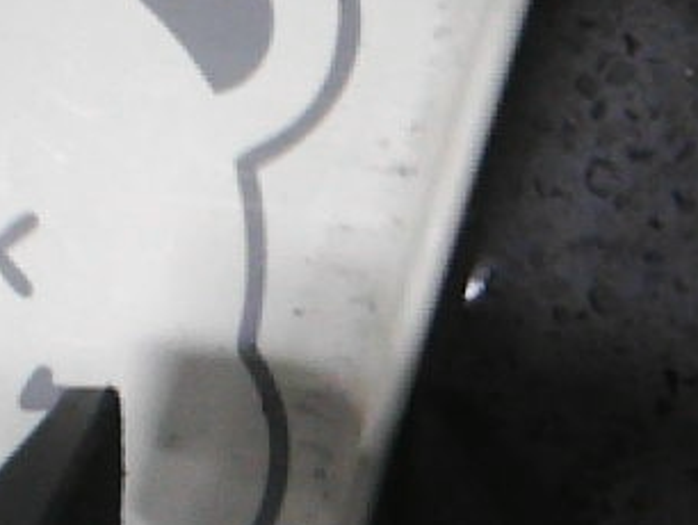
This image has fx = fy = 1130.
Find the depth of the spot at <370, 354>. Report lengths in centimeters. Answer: 12.4 cm.
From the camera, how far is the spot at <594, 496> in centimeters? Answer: 12.3 cm.
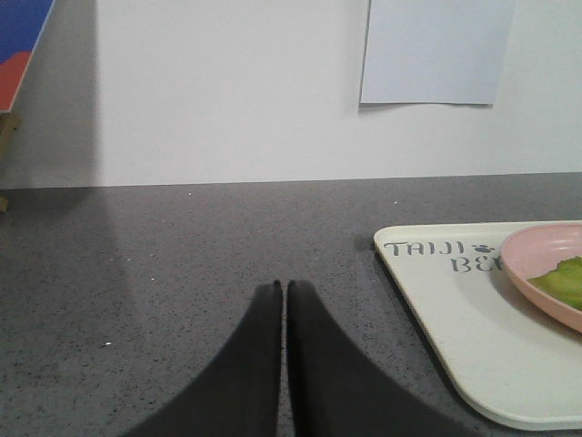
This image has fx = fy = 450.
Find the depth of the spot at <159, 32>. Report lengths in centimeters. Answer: 62.8 cm.
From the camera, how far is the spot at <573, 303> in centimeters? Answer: 33.2 cm.
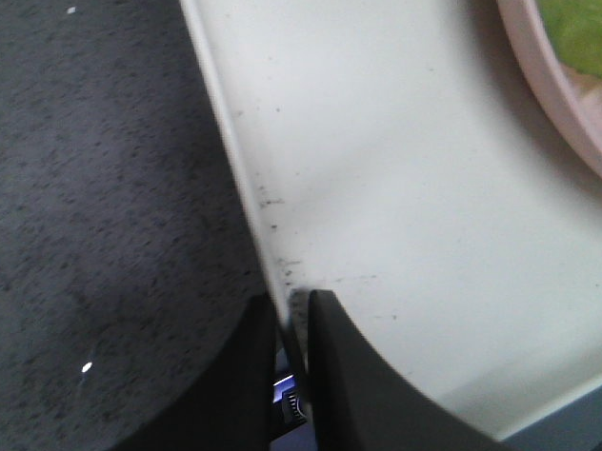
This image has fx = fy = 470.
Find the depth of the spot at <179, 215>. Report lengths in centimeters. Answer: 23.2 cm.
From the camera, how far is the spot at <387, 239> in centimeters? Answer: 14.2 cm.
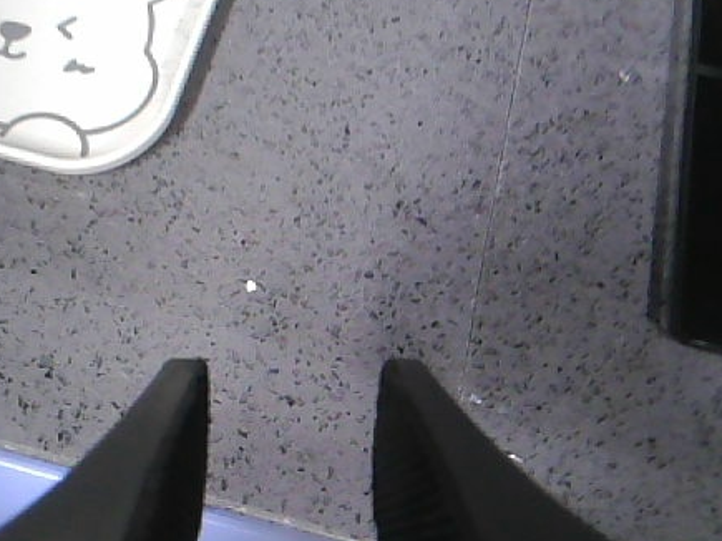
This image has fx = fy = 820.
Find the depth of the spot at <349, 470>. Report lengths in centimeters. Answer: 24.5 cm.
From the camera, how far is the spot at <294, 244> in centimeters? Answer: 26.9 cm.
